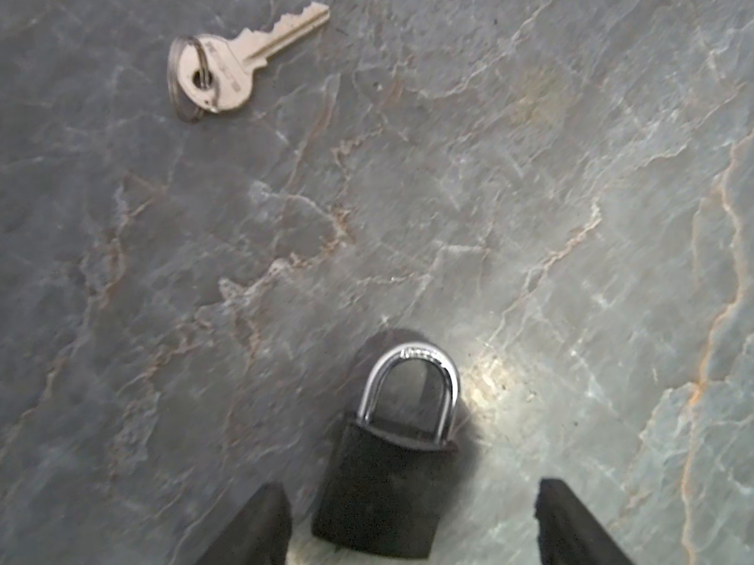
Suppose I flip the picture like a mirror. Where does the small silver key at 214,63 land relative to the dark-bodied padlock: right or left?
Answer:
right
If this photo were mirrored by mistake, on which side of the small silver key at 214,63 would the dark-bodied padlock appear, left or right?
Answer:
left
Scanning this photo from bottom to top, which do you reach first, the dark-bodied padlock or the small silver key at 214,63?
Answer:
the dark-bodied padlock
